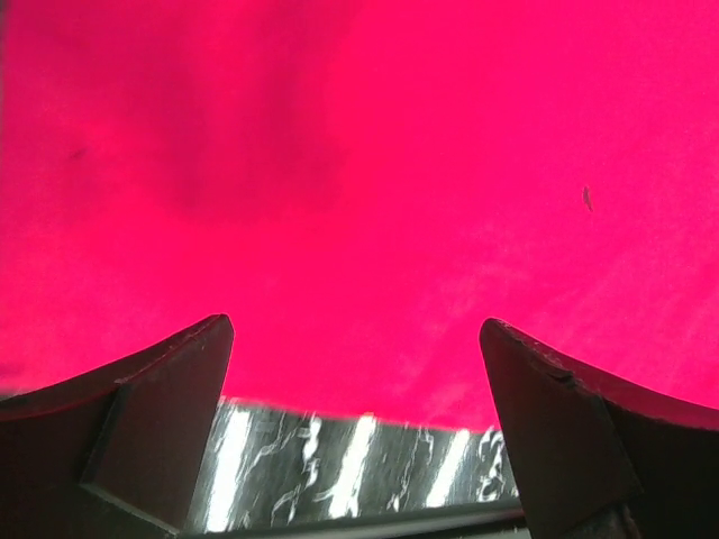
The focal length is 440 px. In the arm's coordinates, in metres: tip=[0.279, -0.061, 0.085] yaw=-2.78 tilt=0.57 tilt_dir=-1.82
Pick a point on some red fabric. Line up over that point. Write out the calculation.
Red fabric: at (355, 176)
Where the gripper would land: (303, 256)
Gap right in the image ≈ 0.026 m
Gap up in the image ≈ 0.037 m
Image right, in the arm's axes = (cos(yaw), sin(yaw)) = (cos(-2.78), sin(-2.78)) = (-0.935, -0.354)
Image up, in the arm's axes = (-sin(yaw), cos(yaw)) = (0.354, -0.935)
Move = gap right × image right + gap up × image up = 0.026 × (-0.935, -0.354) + 0.037 × (0.354, -0.935) = (-0.011, -0.044) m
Target = tip + move = (0.279, -0.061) + (-0.011, -0.044) = (0.268, -0.105) m
Length of the move = √((-0.011)² + (-0.044)²) = 0.045 m
Lined up before the move (within 0.02 m)? 0.045 ≥ 0.02, so no
